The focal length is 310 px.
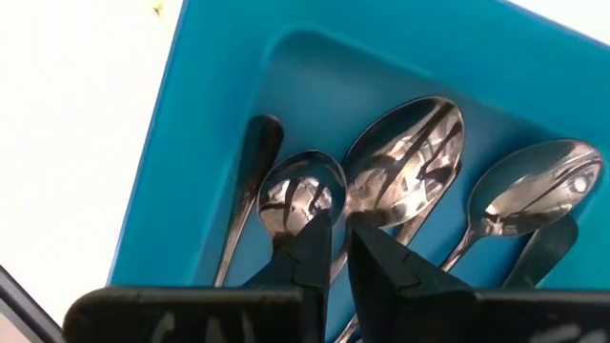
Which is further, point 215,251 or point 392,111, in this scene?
point 215,251

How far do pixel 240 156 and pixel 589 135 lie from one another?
151 millimetres

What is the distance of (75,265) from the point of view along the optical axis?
168 mm

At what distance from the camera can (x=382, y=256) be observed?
7.2 centimetres

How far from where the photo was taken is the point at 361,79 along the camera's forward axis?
0.134 meters

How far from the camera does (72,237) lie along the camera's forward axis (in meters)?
0.164

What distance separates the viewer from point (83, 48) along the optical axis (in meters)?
0.143

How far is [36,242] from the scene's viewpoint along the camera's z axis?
165mm

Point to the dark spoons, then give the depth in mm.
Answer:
[400,181], 116 mm

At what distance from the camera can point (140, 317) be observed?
0.113ft

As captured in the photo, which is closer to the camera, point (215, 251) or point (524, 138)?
point (524, 138)

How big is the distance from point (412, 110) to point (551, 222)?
0.235ft

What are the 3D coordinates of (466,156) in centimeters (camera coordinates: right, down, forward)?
(6.7, -0.7, 13.1)

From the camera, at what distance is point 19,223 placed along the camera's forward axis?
16.3 centimetres

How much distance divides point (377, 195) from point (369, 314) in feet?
0.159

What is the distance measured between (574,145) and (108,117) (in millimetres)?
202

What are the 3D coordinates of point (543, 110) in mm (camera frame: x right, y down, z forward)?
(96, -25, 125)

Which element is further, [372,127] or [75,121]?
[75,121]
